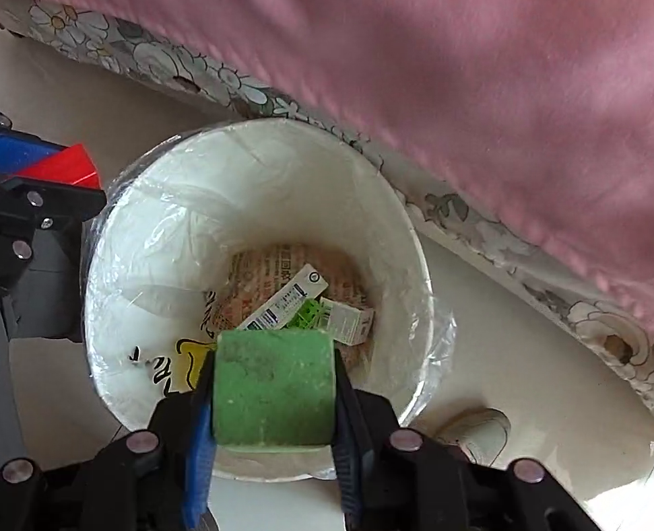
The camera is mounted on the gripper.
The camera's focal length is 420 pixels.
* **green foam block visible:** YES
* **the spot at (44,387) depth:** 54 centimeters
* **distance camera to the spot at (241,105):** 29 centimeters
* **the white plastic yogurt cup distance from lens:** not in view
